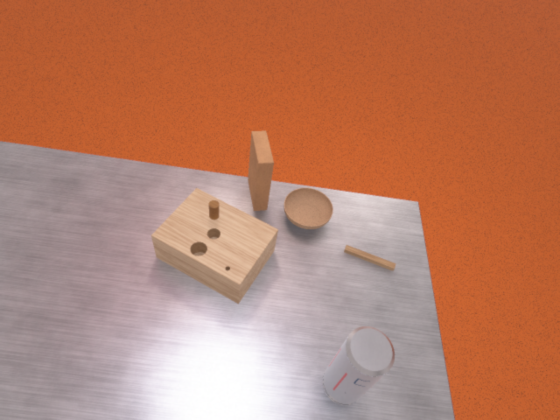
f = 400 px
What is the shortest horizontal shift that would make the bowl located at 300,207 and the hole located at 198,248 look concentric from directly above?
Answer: Approx. 20 centimetres
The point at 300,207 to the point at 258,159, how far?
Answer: Approx. 14 centimetres
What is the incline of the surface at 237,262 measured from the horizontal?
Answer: Approx. 0°
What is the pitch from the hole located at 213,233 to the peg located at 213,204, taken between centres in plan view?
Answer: Approx. 3 centimetres
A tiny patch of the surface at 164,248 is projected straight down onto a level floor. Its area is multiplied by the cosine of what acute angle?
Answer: Approx. 89°
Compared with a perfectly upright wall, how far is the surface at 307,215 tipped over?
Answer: Approx. 90°
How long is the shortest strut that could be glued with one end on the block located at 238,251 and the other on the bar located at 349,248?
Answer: Approx. 11 centimetres
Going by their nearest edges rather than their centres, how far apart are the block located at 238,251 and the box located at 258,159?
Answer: Approx. 5 centimetres
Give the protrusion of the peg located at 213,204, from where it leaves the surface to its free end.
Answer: Approx. 3 centimetres
